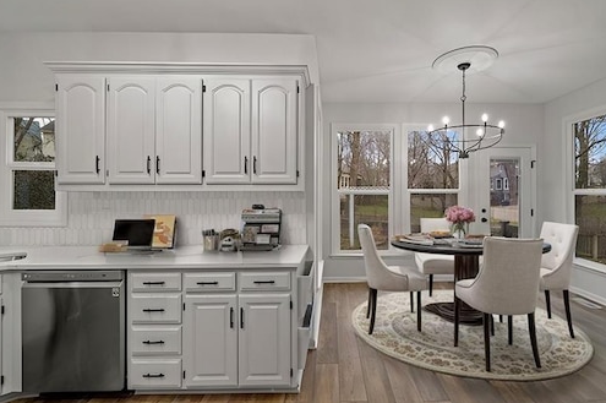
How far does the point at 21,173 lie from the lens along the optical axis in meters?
3.42

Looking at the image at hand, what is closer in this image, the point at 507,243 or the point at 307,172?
the point at 507,243

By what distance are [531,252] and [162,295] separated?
262 cm

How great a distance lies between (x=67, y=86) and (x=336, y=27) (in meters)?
2.16

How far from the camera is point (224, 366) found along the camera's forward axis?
2568mm

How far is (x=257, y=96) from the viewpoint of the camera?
2.97 m

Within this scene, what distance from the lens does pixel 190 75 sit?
299cm

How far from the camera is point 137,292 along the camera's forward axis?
261cm

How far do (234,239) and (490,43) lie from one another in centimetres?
287

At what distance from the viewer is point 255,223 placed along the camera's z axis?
309 cm

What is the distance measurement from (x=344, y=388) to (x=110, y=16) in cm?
332

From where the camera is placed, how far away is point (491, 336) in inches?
129

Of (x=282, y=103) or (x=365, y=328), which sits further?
(x=365, y=328)

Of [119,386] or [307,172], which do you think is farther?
[307,172]

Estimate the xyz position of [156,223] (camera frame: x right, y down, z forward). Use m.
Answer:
(-1.20, 0.18, 3.21)

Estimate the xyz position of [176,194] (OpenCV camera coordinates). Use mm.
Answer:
(-1066, -67, 3301)

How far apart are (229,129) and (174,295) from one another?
1.30m

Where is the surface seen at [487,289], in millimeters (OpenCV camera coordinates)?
(1406, 668, 2721)

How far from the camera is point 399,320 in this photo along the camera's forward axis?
3766 mm

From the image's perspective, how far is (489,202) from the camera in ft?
17.8

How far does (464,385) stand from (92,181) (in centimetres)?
316
